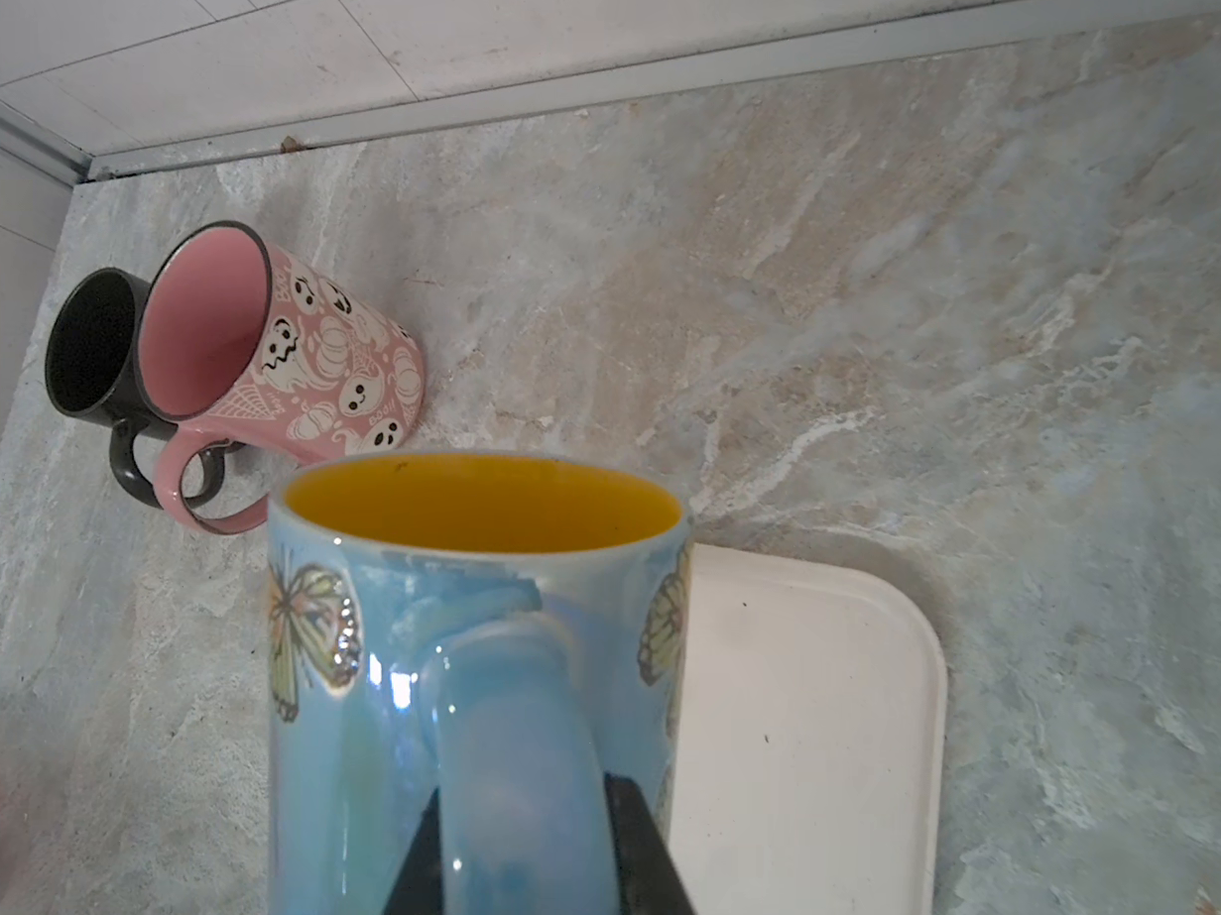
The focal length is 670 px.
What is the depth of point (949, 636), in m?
0.25
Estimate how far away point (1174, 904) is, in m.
0.21
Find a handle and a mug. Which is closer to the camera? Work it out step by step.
Handle: at (529, 870), depth ≈ 6.6 cm
Mug: at (476, 581), depth ≈ 9.5 cm
Depths: 6.6 < 9.5
Answer: handle
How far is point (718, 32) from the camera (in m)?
0.36
